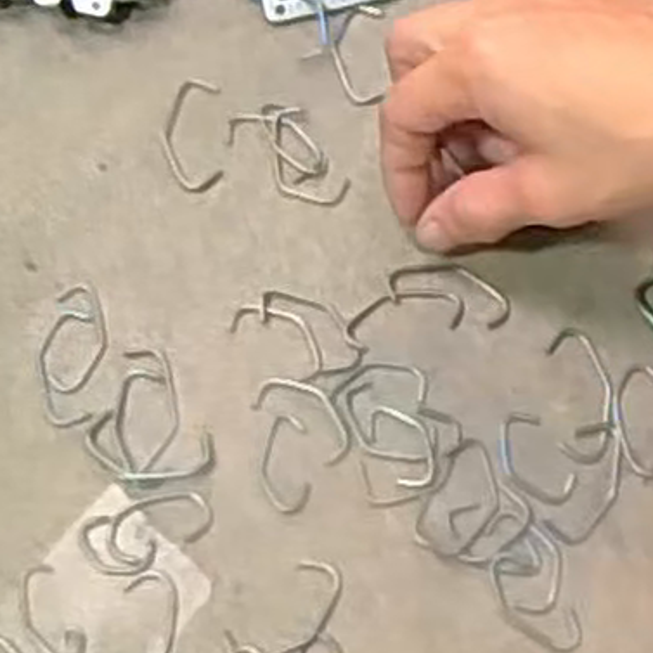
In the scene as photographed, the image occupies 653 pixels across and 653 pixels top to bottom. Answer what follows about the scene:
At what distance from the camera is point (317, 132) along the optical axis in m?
0.423

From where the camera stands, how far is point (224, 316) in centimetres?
40.5

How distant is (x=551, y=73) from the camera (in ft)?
1.077

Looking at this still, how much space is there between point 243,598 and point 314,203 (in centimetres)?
13.0

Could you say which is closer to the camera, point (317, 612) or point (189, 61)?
point (317, 612)

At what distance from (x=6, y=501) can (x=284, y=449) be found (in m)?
0.087

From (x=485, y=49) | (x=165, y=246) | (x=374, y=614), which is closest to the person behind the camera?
(x=485, y=49)

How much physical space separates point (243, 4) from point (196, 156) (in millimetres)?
62

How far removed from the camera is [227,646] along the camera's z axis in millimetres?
371

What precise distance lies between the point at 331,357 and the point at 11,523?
11.1 centimetres

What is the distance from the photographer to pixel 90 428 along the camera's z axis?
39.5cm

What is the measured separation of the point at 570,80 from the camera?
326mm

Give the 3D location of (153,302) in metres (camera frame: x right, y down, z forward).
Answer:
(-0.056, -0.008, 0.408)

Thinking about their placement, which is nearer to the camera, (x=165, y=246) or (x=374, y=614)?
(x=374, y=614)

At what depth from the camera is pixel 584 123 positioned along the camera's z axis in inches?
12.76

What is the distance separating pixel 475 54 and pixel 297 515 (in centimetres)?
14.7

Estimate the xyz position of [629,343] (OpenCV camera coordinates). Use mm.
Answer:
(95, 5, 394)

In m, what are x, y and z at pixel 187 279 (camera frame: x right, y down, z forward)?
(-0.045, -0.016, 0.410)

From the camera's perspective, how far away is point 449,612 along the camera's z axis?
1.217 ft

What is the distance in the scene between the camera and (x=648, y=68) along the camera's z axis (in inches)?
12.63

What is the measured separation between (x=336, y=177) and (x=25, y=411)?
0.416 feet

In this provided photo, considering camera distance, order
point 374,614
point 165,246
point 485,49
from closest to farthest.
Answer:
1. point 485,49
2. point 374,614
3. point 165,246
